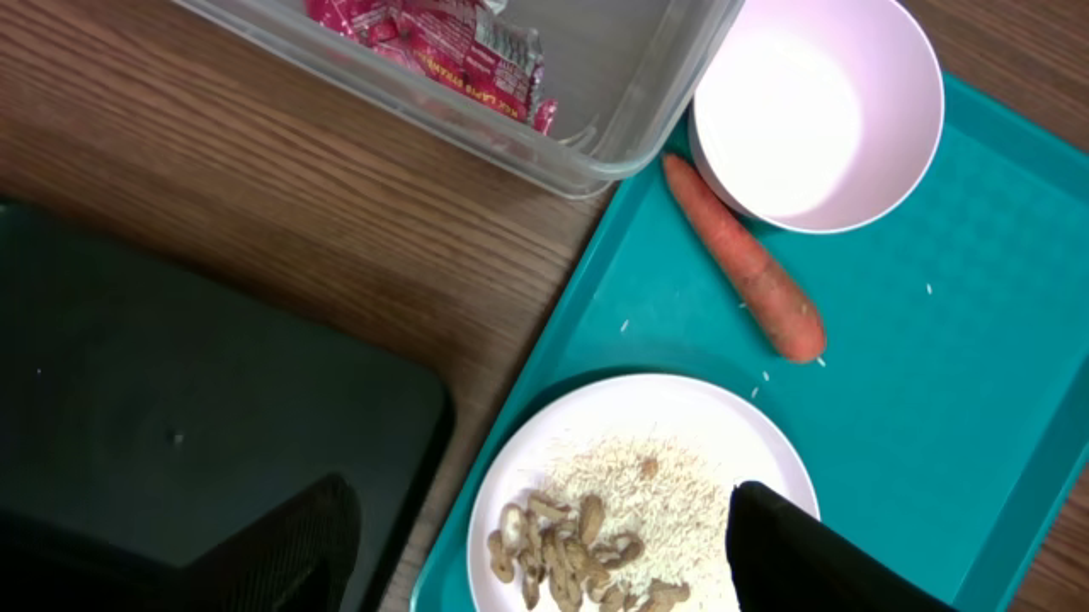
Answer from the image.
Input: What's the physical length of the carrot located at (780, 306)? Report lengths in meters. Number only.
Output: 0.125
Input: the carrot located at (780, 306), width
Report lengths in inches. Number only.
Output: 0.9
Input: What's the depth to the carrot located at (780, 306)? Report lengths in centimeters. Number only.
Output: 27.9
